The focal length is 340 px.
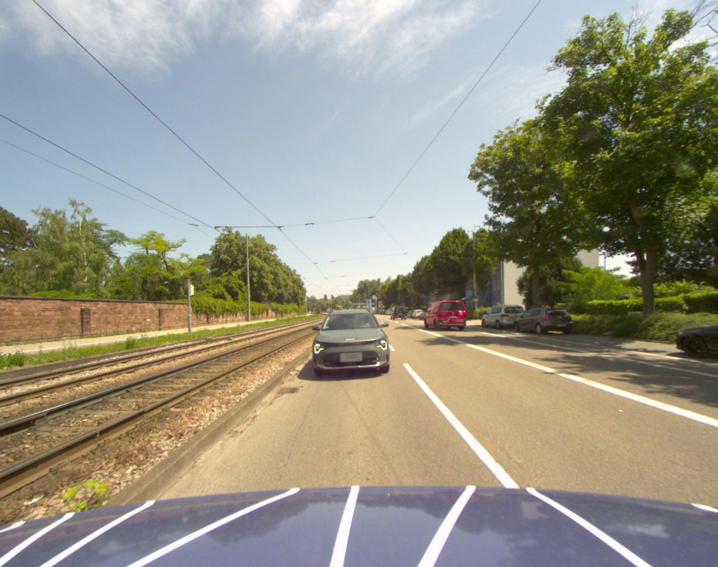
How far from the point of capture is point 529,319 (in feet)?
65.4

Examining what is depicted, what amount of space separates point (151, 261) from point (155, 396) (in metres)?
50.2

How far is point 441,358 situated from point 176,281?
53.8m

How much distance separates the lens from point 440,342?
15127 mm

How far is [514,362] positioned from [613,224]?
33.4 ft

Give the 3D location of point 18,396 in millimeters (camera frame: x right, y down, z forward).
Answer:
(-7368, 2446, 7113)

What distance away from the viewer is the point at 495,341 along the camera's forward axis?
606 inches

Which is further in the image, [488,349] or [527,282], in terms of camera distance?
[527,282]

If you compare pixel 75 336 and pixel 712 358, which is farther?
pixel 75 336

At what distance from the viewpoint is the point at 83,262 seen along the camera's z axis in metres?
37.3

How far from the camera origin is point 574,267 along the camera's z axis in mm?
29406

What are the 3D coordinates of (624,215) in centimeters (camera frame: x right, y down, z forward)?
(1108, -277, 1472)

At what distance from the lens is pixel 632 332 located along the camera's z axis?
15.2 metres

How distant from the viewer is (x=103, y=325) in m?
19.0

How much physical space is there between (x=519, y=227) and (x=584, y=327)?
9.20m

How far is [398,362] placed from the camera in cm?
1033

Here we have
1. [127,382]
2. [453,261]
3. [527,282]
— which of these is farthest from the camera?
[453,261]

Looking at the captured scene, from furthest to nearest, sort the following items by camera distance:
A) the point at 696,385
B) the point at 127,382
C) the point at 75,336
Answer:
1. the point at 75,336
2. the point at 127,382
3. the point at 696,385

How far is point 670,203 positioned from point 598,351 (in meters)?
7.88

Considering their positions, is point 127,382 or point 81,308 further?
point 81,308

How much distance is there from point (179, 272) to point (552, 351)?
5053cm

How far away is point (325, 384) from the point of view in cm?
751

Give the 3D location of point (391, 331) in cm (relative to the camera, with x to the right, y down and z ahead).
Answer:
(225, 340, 2377)
